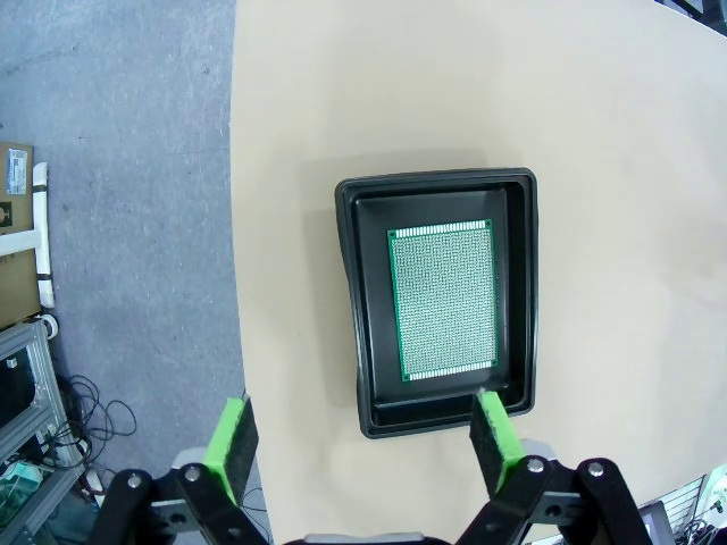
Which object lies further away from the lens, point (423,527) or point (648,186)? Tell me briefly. Point (423,527), I'd say.
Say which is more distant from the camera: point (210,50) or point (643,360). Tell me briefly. Point (210,50), I'd say.
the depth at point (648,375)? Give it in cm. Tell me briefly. 34.3 cm from the camera.
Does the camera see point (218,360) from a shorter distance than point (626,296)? No.
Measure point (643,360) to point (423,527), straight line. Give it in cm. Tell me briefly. Approximately 27.7 cm.
